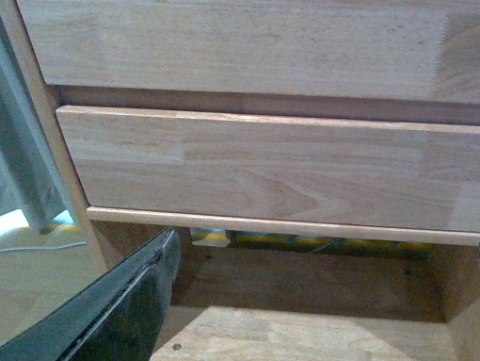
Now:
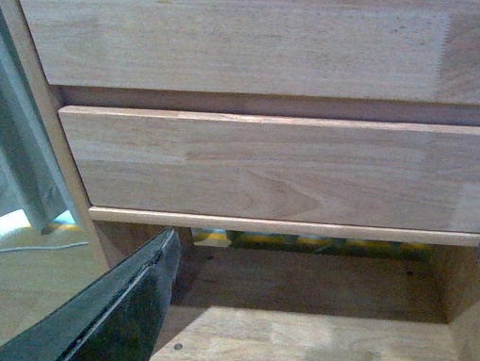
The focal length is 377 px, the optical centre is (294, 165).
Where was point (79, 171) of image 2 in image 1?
[77, 171]
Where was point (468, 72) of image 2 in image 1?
[466, 71]
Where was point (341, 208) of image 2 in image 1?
[339, 208]
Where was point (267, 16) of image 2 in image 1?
[265, 15]
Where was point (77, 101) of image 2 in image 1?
[74, 101]
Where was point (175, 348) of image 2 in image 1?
[174, 348]
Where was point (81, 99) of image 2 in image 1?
[78, 99]
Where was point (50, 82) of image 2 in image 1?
[47, 82]
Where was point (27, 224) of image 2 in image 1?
[26, 224]
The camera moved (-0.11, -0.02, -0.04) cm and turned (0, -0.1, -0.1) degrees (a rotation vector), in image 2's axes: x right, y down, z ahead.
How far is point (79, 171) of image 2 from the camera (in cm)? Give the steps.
Same point in image 1: (77, 171)
Lens distortion: small
With the camera's turn undone = (77, 171) rotated by (0, 0.1, 0.1) degrees = (78, 171)
Disparity in x = 78 - 79 = -1 px, too small to triangulate
Depth by eye ≈ 44.0 cm
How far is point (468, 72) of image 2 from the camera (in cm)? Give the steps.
Same point in image 1: (466, 71)
Lens distortion: small
With the camera's turn undone = (466, 71) rotated by (0, 0.1, 0.1) degrees = (467, 71)
Disparity in x = 467 - 468 = -1 px, too small to triangulate
Depth by eye ≈ 33.9 cm
